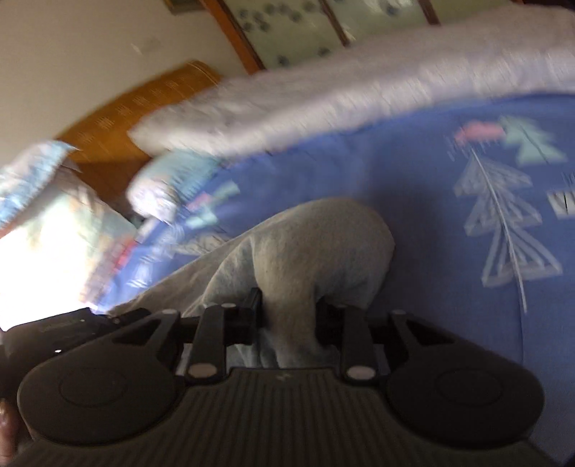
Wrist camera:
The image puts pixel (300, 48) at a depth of 1557 mm.
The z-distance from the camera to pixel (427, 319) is 178 mm.
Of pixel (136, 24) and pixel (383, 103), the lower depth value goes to pixel (383, 103).
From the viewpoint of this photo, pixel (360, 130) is 486 mm away.
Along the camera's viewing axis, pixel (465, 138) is 305 mm out.
